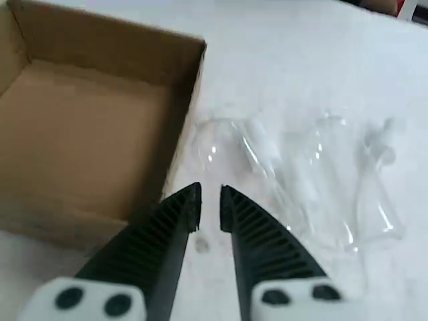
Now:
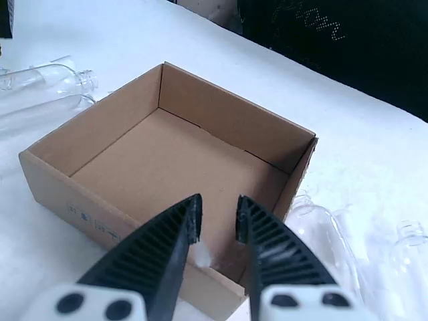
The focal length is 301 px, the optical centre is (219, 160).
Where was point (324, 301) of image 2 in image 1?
on the gripper
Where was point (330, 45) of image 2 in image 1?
out of view
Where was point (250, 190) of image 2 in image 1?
[153, 122]
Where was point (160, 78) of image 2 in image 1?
[16, 22]
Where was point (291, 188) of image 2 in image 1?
[187, 107]
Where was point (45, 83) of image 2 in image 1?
out of view
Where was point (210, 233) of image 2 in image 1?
[115, 174]
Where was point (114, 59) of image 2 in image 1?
out of view
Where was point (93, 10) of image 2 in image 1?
out of view
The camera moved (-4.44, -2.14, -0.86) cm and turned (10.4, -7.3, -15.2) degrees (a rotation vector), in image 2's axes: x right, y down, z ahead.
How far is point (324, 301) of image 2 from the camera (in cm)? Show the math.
Same point in image 1: it moves with the camera, so can't triangulate
Depth by eye ≈ 7.6 cm
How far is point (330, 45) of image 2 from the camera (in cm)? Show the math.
Same point in image 1: out of view, so can't triangulate
Depth by eye ≈ 52.3 cm
